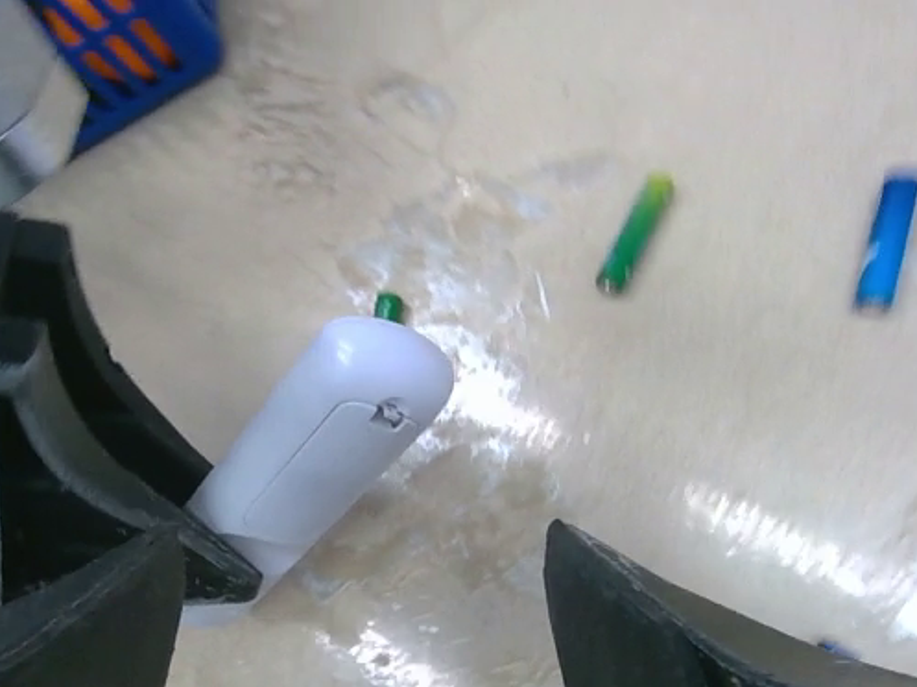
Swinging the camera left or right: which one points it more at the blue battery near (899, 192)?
Right

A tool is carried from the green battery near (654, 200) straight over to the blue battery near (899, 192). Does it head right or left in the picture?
Right

